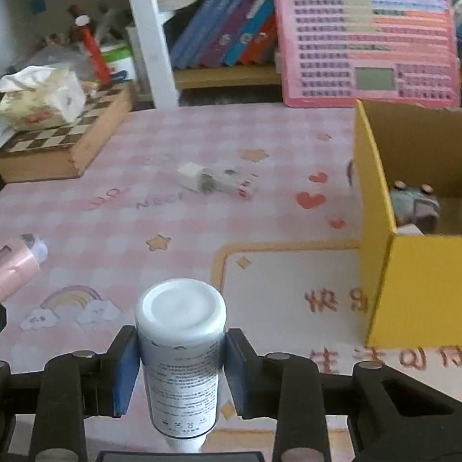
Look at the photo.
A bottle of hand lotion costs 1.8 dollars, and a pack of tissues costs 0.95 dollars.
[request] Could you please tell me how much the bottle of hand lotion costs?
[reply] 1.8 dollars
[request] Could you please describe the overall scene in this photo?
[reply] A gripper is holding a white bottle above a table with a pink checked covering decorated with hearts, stars and a rainbow. A yellow box stands on the right, and a wooden box with a checkered top is on the left. Books and a pink board covered in rows of printing are at the back.
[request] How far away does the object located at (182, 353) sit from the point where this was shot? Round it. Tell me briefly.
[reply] It's 12 centimetres away.
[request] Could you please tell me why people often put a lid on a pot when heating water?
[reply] A lid keeps heat in, so the water comes to a boil faster.
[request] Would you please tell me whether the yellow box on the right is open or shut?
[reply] The yellow box is open at the top.
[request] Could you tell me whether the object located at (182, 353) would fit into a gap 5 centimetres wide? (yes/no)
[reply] yes
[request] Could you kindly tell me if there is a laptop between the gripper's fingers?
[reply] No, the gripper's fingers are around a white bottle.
